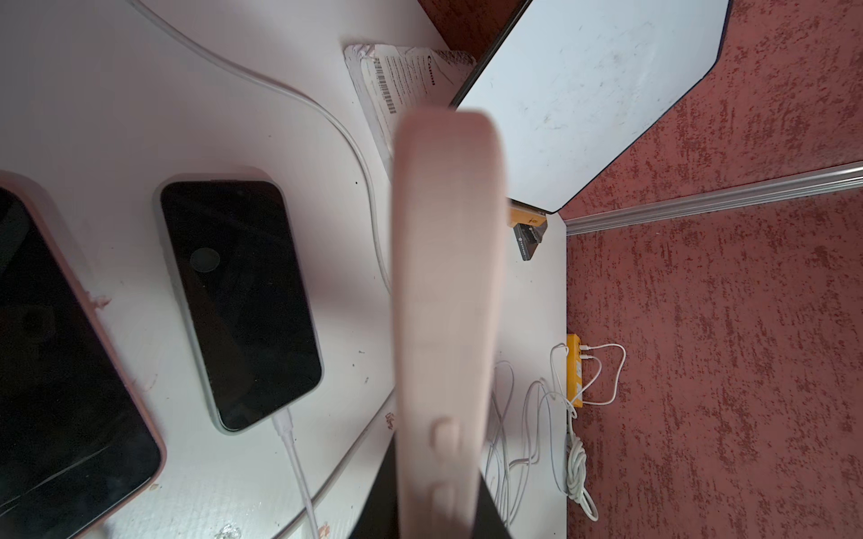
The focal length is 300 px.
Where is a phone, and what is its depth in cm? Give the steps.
Location: (244, 302)
Edges: (214, 180), (269, 414)
Size in pixels = √((269 - 214)² + (414 - 180)²) = 240 px
Real size ≈ 14.7 cm
Distance = focal length × real size / size in pixels = 300 × 14.7 / 240 = 18.4 cm
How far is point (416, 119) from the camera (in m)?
0.04
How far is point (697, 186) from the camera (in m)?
0.69
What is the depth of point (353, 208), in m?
0.28
